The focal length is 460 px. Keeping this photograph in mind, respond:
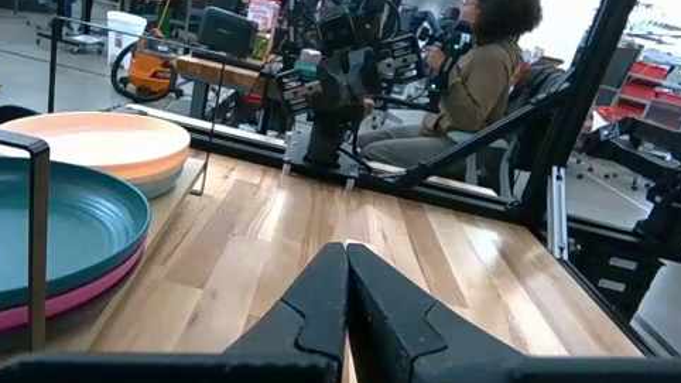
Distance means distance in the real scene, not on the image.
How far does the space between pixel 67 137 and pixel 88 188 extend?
0.17 m

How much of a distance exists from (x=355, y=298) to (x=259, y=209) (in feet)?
1.70

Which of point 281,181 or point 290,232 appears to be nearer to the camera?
point 290,232

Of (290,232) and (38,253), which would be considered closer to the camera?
(38,253)

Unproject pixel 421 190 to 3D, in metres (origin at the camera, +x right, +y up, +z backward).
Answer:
(0.137, 0.003, -0.797)

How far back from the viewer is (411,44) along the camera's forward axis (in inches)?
22.99

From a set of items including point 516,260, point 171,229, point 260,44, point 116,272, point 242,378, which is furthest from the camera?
point 260,44

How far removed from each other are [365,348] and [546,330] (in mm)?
481

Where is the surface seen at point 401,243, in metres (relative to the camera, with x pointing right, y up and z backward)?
(0.080, -0.069, -0.613)

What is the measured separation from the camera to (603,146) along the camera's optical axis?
3.397 feet

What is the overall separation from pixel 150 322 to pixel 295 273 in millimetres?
163

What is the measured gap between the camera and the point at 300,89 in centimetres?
61.9

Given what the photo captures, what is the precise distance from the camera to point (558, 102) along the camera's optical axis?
2.468ft

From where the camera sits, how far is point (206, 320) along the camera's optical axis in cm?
37.1

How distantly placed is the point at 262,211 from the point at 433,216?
28.7 cm

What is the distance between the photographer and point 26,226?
323 millimetres

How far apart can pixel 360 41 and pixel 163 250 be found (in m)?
0.36

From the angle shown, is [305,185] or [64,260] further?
[305,185]

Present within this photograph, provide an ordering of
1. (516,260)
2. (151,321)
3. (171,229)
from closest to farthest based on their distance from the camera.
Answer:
(151,321) → (171,229) → (516,260)

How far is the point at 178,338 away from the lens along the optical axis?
13.52 inches

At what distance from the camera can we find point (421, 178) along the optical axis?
31.47 inches

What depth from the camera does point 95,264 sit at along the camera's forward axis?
24.4 cm

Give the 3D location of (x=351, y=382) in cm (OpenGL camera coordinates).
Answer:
(0.7, -14.4, -34.7)
